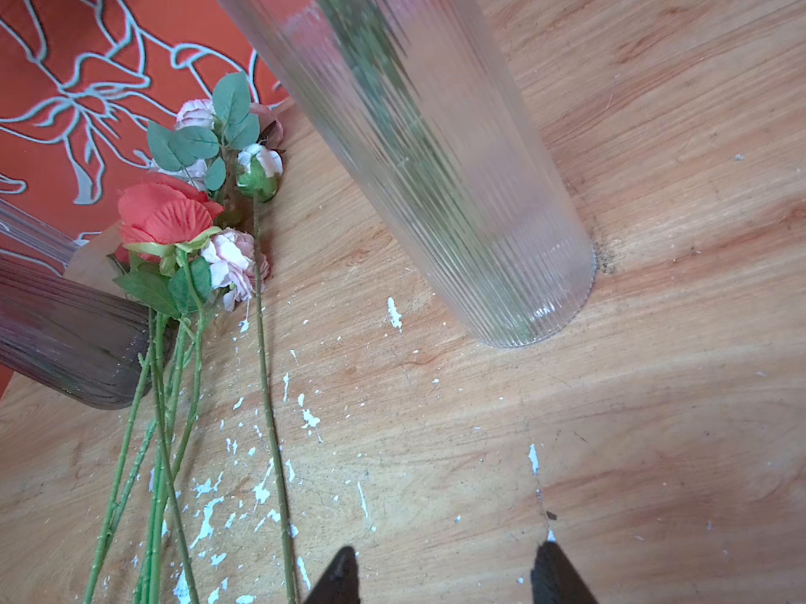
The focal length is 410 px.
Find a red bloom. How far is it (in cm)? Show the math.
Location: (164, 210)
Opposite edges: (170, 177), (170, 244)
Size in the image = 244 − 177 = 67 px
Physical size ≈ 5.7 cm
Distance from the camera = focal length × physical size ÷ size in the image = 410 × 5.7 ÷ 67 = 34.9 cm
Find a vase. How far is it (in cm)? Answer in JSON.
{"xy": [378, 48], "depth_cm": 12.8}
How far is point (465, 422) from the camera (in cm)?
23.0
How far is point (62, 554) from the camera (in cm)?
36.9
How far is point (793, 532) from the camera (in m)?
0.15
